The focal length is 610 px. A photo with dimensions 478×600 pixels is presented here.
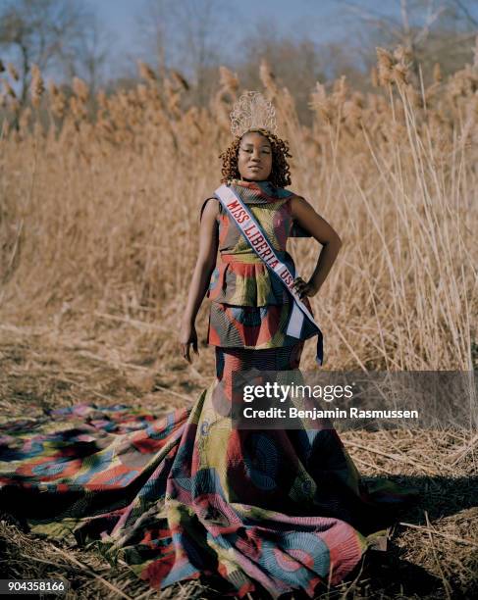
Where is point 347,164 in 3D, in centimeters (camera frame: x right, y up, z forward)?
(59, 73, 331)

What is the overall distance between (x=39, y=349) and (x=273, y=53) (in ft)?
70.9

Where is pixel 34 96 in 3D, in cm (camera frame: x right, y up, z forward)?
(-137, 137, 412)

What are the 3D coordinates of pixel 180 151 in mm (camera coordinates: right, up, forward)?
(-458, 1157, 4781)

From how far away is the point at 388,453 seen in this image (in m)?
2.60

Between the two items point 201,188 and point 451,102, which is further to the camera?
point 201,188

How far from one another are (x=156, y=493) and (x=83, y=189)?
370 cm

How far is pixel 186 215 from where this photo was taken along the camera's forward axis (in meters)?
4.53

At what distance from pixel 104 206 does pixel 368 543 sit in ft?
12.5

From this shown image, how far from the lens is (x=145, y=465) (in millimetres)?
2143

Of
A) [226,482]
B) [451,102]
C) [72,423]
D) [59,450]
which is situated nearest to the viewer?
[226,482]

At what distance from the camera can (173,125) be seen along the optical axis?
4.81 metres

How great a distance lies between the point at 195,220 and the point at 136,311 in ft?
2.71

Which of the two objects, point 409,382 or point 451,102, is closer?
point 409,382

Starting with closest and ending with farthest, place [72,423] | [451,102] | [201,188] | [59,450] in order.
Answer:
[59,450], [72,423], [451,102], [201,188]

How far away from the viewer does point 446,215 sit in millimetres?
2629

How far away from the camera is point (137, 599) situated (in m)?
1.64

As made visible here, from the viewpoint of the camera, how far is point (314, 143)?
4.12 m

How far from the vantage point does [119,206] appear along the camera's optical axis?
4.95 meters

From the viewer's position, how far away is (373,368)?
306cm

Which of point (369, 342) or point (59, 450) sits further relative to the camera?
point (369, 342)

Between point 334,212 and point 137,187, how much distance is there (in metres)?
2.08

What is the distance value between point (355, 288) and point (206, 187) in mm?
1801
